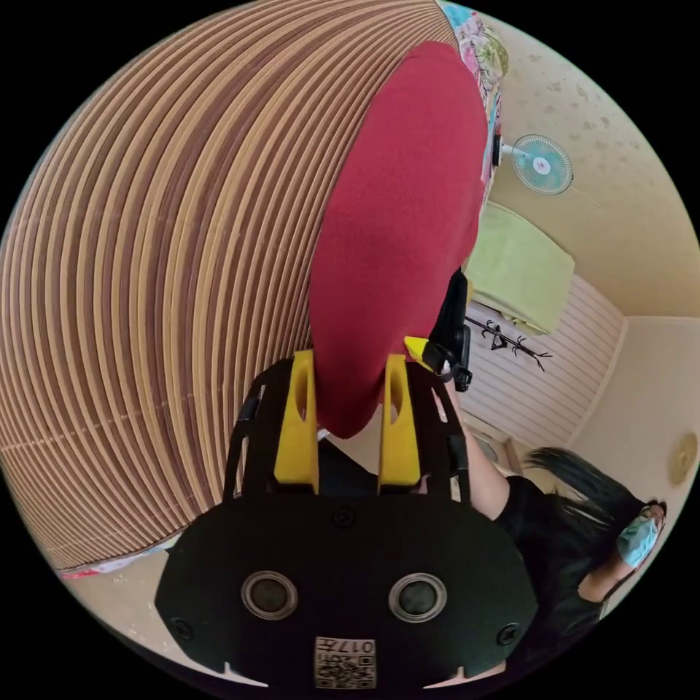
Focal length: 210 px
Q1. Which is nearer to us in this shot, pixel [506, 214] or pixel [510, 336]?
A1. pixel [506, 214]

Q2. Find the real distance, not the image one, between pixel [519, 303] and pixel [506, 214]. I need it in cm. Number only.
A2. 93

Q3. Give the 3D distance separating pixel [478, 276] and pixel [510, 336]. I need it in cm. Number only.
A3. 91

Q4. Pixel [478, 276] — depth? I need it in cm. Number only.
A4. 175

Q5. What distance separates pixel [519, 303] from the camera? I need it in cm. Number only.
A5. 169

